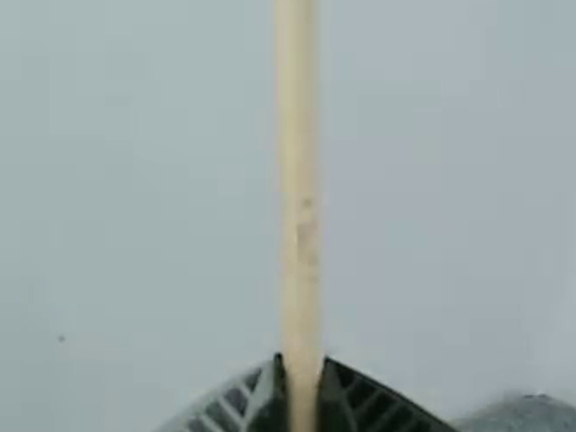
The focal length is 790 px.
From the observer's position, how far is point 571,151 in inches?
22.08

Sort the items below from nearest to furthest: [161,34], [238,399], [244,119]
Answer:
[238,399] → [161,34] → [244,119]

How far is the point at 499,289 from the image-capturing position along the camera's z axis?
57.8 centimetres

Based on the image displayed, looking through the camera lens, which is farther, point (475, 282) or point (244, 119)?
point (475, 282)

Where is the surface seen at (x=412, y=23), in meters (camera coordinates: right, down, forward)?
(0.066, -0.102, 0.422)

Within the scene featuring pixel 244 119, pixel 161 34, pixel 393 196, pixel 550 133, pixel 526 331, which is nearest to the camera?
pixel 161 34

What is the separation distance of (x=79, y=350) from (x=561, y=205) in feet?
1.213

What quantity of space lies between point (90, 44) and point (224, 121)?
2.94 inches

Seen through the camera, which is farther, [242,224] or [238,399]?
[242,224]

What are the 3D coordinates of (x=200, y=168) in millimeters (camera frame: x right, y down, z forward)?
(-41, -22, 381)

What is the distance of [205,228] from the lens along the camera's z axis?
397 millimetres

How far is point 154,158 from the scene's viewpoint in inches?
14.35

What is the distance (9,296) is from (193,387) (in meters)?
0.122

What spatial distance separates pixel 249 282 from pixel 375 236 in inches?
3.52

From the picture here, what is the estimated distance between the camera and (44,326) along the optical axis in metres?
0.365

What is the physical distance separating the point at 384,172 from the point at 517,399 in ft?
1.012

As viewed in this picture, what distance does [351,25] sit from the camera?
0.398 meters

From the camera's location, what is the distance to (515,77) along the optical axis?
1.604 feet

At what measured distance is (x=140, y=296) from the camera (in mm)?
390

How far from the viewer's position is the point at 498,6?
45.4 cm

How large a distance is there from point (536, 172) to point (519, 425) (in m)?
0.217

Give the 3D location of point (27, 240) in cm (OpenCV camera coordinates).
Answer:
(-10.9, 1.1, 34.4)

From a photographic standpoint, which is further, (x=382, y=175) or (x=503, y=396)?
(x=503, y=396)
